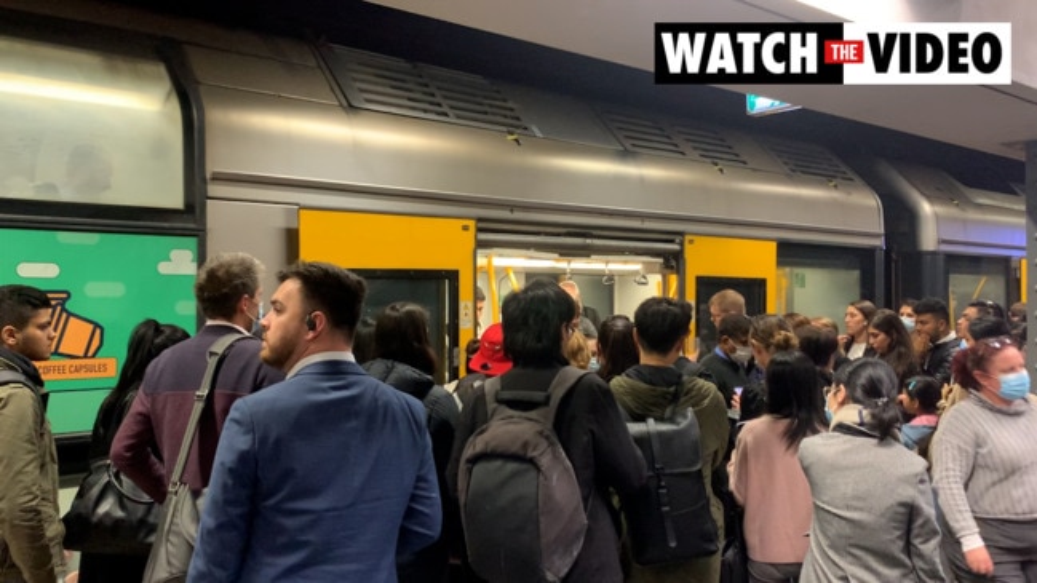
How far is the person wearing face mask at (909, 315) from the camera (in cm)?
530.1
